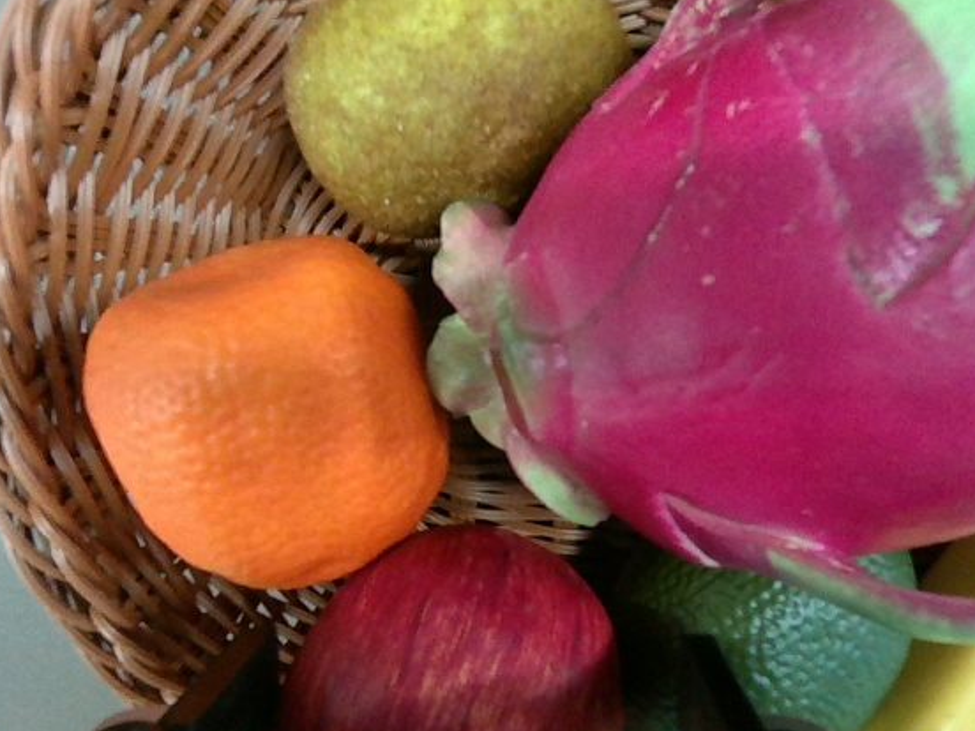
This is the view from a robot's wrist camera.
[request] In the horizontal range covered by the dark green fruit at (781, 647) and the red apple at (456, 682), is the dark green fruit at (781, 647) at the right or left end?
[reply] Right
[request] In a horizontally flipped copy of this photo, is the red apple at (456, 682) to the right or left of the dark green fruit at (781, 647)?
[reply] Right
